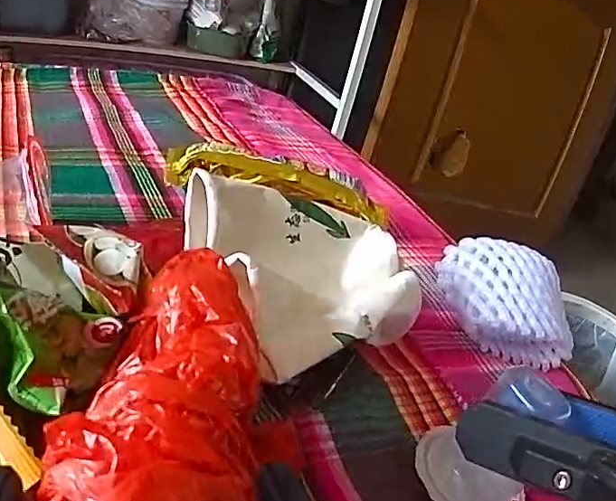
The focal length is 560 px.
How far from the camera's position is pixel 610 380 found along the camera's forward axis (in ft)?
1.61

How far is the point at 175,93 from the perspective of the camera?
17.41 inches

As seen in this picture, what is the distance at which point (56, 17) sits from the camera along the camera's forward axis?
103.5cm

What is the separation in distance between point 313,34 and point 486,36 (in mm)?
409

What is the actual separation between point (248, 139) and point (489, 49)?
3.359ft

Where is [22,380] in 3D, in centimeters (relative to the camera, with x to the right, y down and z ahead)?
(-7.0, 3.2, 12.1)

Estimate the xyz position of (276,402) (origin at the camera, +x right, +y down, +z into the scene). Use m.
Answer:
(-0.009, 0.049, 0.178)

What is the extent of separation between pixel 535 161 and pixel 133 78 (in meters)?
1.28

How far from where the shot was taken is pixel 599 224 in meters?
2.81

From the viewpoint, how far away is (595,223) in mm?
2781

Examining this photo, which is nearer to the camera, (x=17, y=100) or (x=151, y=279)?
(x=151, y=279)

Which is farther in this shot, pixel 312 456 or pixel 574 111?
pixel 574 111

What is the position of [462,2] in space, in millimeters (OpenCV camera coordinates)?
(372, -540, 1113)

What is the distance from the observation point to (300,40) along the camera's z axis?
1.33 meters

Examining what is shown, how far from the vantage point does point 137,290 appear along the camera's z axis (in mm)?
164

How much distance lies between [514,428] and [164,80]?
414 millimetres

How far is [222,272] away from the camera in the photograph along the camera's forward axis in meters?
0.16

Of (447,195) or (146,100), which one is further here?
(447,195)

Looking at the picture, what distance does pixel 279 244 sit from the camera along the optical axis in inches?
8.40

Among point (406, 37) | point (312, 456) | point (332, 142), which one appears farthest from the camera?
point (406, 37)

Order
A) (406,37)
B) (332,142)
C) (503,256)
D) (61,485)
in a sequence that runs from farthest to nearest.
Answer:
(406,37) → (332,142) → (503,256) → (61,485)

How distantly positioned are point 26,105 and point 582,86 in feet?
4.81

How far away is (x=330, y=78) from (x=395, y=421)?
1109 millimetres
